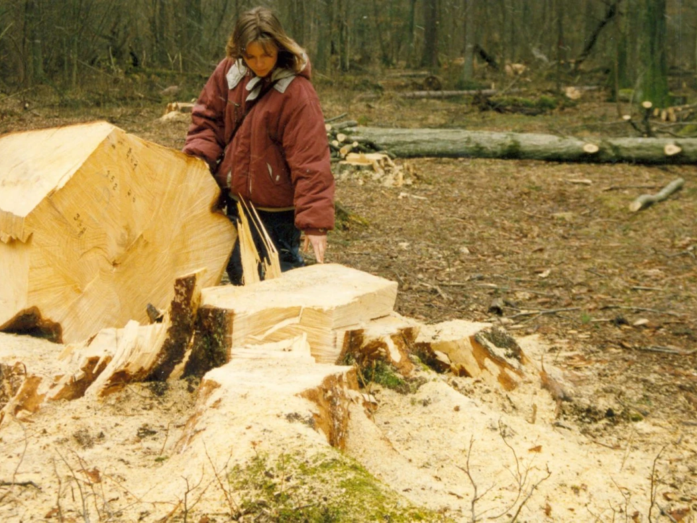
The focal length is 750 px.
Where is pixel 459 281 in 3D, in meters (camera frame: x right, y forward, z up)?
(0.91, 6.14, -0.16)

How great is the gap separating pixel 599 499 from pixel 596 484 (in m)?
0.10

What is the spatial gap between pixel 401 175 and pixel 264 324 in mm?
7109

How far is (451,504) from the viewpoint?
233 centimetres

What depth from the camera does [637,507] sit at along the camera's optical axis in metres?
2.65

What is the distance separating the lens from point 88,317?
3.30 meters

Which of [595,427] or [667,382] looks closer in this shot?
[595,427]

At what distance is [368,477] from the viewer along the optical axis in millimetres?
2121

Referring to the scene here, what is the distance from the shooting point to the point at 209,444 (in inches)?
85.8

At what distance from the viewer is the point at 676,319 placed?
5292 millimetres

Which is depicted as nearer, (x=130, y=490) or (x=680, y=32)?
(x=130, y=490)

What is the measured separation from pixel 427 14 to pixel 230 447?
854 inches

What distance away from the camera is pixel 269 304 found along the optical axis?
3.02 metres

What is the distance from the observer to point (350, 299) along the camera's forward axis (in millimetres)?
3141

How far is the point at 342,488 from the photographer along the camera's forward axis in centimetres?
201

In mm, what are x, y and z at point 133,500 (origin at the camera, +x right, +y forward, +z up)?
(-585, 2029, -650)

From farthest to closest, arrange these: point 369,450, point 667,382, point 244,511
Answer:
1. point 667,382
2. point 369,450
3. point 244,511

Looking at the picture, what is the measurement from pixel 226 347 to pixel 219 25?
16.3 meters

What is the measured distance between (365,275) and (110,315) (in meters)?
1.18

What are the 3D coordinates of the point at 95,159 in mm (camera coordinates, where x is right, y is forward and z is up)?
(-1079, 3185, 436)

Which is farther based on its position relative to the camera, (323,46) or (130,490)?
(323,46)

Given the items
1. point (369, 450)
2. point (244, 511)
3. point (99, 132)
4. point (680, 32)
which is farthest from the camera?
point (680, 32)

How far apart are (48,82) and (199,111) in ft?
36.6
